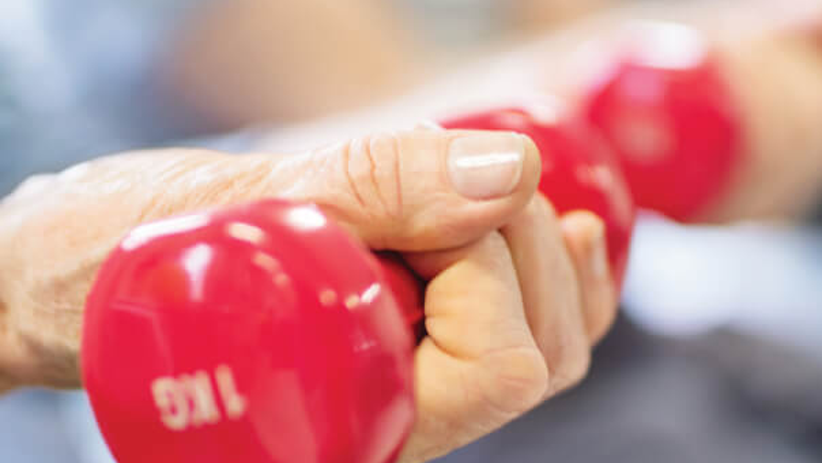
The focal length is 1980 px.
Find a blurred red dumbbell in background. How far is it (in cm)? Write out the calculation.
Position in the image: (664, 116)
Endpoints: (626, 26), (707, 215)
Apparent size = sqrt((707 - 626)**2 + (215 - 26)**2) = 206 px
Real size ~ 7.3 cm
Depth = focal length * real size / apparent size = 1980 * 7.3 / 206 = 70.2 cm
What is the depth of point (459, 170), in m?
0.383
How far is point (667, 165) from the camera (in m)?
0.695
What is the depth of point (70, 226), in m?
0.410
